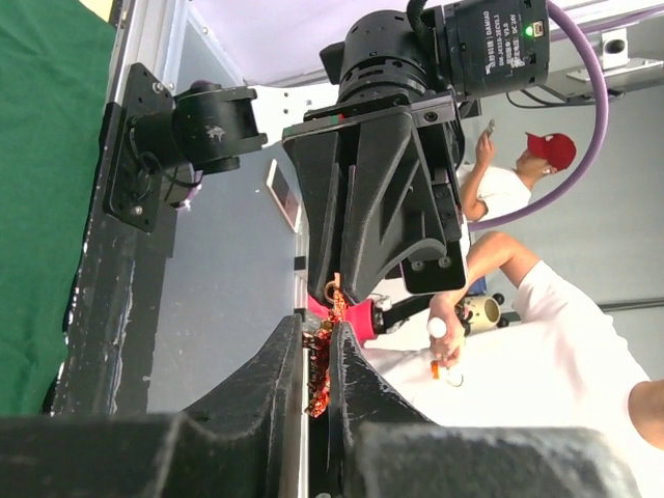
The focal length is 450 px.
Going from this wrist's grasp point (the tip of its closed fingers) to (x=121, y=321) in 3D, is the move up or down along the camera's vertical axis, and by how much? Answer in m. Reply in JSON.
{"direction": "down", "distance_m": 0.049}

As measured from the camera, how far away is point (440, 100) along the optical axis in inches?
7.72

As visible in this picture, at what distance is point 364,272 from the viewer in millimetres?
164

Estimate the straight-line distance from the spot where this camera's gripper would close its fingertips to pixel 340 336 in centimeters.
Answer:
3.0

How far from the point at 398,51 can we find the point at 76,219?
0.35 meters

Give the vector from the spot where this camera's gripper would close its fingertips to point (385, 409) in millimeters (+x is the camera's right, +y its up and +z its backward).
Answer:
(13, -2, 73)

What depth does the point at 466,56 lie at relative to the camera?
0.24m

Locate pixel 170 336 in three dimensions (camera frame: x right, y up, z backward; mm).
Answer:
(-191, -104, -533)

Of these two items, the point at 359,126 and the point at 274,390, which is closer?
the point at 274,390

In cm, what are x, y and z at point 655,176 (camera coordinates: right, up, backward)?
(209.9, 46.8, -283.6)

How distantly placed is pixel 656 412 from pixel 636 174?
262.0 centimetres

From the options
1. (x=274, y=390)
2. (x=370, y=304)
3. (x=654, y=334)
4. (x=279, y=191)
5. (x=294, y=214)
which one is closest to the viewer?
(x=274, y=390)

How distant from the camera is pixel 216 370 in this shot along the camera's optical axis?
2.024 ft

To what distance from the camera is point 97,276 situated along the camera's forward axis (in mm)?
444

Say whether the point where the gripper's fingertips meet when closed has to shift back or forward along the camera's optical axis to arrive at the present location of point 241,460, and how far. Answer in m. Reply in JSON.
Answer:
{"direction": "back", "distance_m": 0.104}

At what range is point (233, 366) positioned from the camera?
0.66 m

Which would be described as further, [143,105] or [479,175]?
[479,175]

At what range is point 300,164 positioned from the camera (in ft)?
0.64

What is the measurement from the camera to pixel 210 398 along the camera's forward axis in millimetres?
83

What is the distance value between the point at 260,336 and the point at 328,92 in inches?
16.92

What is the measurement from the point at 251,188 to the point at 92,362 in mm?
441

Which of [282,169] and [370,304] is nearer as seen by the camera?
[282,169]

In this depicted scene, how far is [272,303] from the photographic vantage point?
82.2cm

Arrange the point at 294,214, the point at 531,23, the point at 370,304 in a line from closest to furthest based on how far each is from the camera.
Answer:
the point at 531,23 → the point at 294,214 → the point at 370,304

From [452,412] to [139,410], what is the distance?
70.6cm

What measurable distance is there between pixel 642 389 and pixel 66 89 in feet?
3.44

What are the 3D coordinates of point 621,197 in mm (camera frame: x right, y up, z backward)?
(1894, 335, -2861)
